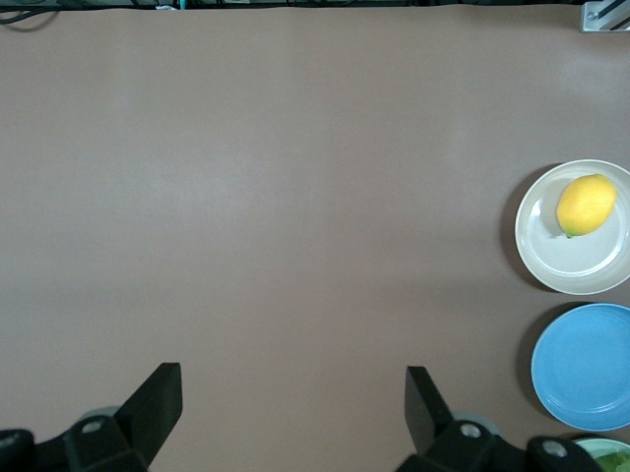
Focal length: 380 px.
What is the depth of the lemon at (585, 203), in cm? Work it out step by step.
Real size ≈ 7.4 cm
Endpoints: (574, 180), (598, 228)
Size in the image = √((598 - 574)² + (228 - 180)²) = 54 px
Distance = focal length × real size / size in the image = 380 × 7.4 / 54 = 52.1 cm
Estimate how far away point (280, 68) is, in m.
0.58
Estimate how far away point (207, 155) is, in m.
0.59
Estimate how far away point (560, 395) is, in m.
0.59
